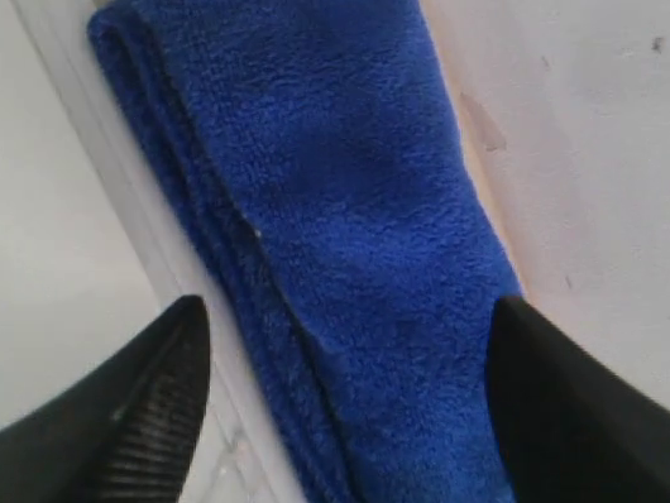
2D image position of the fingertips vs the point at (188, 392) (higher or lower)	Higher.
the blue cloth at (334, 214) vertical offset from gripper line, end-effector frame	Up 1.8 cm.
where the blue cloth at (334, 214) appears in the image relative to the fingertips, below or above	Above.
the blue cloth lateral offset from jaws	Left 0.4 cm.
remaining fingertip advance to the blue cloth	1.8 cm.
